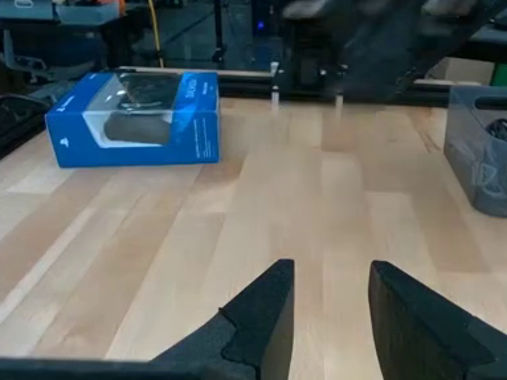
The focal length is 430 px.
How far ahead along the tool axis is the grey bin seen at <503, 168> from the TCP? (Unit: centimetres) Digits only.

29.8

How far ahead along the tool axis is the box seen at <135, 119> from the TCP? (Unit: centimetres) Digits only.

39.5

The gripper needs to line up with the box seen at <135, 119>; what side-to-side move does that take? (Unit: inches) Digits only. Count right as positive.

-7.6

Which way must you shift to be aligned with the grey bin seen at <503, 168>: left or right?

right

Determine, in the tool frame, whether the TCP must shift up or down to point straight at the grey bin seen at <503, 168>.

down

